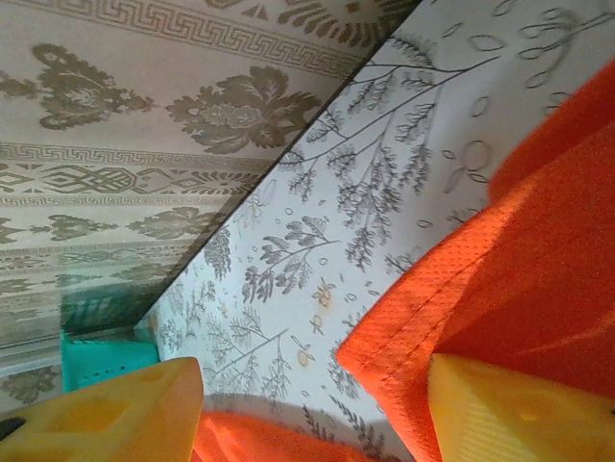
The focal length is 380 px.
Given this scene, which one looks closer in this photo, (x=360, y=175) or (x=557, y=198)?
(x=557, y=198)

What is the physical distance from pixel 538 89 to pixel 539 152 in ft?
0.074

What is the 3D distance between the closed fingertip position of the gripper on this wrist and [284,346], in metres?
0.124

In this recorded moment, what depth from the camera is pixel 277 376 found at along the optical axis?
0.222 meters

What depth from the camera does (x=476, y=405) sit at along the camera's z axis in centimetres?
6.8

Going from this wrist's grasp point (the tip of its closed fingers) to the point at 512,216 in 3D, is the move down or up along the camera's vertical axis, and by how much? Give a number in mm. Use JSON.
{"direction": "up", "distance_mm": 39}

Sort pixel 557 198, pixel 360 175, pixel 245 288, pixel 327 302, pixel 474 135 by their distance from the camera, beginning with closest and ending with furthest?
pixel 557 198 → pixel 474 135 → pixel 360 175 → pixel 327 302 → pixel 245 288

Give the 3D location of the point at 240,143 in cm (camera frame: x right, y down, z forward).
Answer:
(-3.8, -4.7, 20.4)

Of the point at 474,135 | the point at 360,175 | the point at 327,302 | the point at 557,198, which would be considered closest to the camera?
the point at 557,198

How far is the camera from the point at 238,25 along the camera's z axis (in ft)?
0.430

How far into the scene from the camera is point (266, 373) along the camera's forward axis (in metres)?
0.234

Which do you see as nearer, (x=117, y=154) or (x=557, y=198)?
(x=557, y=198)

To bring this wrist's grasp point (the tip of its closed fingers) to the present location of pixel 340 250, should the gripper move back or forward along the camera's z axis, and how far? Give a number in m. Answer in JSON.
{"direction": "forward", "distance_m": 0.072}

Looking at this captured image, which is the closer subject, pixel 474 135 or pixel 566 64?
pixel 566 64

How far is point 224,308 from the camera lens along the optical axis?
28.4 cm

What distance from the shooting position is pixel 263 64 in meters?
0.152

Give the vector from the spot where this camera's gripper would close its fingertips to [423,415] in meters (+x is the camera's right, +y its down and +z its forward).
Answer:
(0.028, 0.012, 0.003)

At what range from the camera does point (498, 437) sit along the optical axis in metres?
0.061

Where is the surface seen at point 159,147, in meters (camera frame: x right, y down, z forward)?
(-0.076, -0.042, 0.190)

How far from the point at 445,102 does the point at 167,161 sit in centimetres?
14.8

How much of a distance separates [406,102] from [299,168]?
2.78 inches

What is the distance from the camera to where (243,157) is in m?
0.219

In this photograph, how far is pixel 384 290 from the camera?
5.69 inches

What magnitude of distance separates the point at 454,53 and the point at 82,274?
0.371 m

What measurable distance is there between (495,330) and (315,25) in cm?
12.0

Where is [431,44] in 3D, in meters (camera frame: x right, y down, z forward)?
(0.039, -0.059, 0.119)

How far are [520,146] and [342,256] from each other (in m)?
0.088
